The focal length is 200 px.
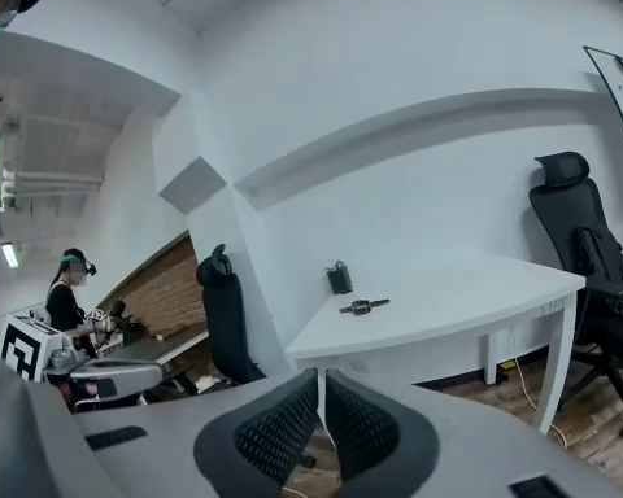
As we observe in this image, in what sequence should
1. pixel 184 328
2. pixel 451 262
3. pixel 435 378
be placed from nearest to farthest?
pixel 451 262 → pixel 435 378 → pixel 184 328

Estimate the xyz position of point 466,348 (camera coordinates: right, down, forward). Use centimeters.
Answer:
(97.4, 60.1, 92.7)

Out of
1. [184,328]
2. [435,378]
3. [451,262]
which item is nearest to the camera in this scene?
[451,262]

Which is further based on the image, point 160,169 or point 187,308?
point 187,308

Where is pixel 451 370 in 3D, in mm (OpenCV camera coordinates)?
(918, 778, 964)

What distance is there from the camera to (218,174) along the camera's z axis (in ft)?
3.510

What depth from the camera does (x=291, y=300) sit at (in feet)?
4.104

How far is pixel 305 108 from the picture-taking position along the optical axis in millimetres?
985

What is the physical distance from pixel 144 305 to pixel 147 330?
15.94 inches

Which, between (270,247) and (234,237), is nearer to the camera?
(234,237)

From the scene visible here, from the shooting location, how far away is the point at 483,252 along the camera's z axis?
878 millimetres

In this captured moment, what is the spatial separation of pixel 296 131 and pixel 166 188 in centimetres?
87.8

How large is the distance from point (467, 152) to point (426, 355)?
1.251m

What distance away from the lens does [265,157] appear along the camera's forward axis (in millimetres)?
1076

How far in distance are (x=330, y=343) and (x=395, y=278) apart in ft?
2.010

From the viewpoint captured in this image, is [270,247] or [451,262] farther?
[270,247]

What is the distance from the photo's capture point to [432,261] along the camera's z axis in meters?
0.971

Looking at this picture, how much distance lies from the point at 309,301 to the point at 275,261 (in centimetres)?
34.1

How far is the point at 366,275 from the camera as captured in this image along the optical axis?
1.090 m

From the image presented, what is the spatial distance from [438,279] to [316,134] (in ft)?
3.025

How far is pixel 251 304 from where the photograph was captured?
3.698 feet

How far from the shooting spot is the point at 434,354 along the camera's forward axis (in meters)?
1.000

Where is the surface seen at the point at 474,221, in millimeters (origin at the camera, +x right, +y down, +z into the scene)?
(891, -175, 890)
